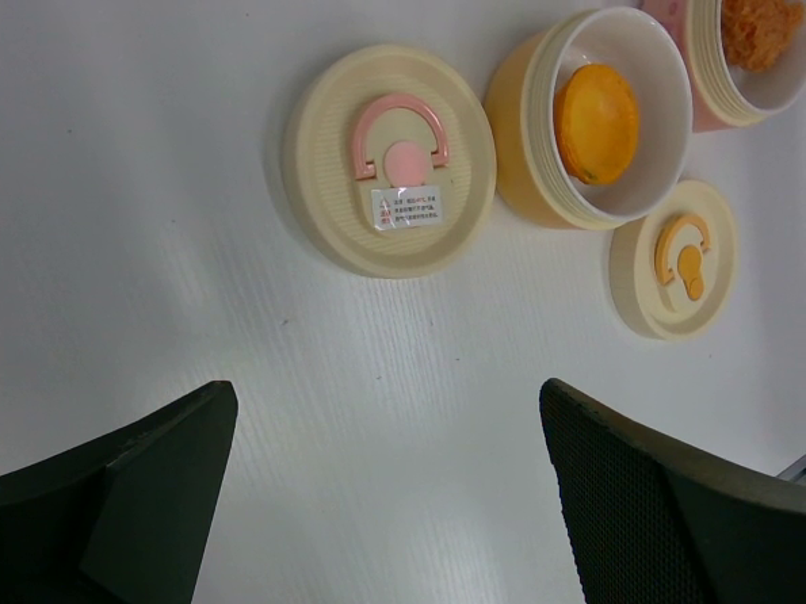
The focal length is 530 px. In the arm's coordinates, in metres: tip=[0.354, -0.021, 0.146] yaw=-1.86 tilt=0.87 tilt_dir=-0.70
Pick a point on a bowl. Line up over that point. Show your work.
Bowl: at (623, 37)
Where the gripper would land: (275, 343)
Gap right in the image ≈ 0.181 m
Gap up in the image ≈ 0.161 m
Image right, in the arm's axes = (cos(yaw), sin(yaw)) = (cos(-1.86), sin(-1.86)) = (-0.285, -0.958)
Image up, in the arm's axes = (-sin(yaw), cos(yaw)) = (0.958, -0.285)
Move = gap right · image right + gap up · image up = 0.181 · (-0.285, -0.958) + 0.161 · (0.958, -0.285) = (0.103, -0.219) m
Target = tip + move = (0.354, -0.021) + (0.103, -0.219) = (0.457, -0.240) m
Distance to move = √(0.103² + (-0.219)²) = 0.242 m
Already lined up (within 0.02 m)? 0.242 ≥ 0.02, so no
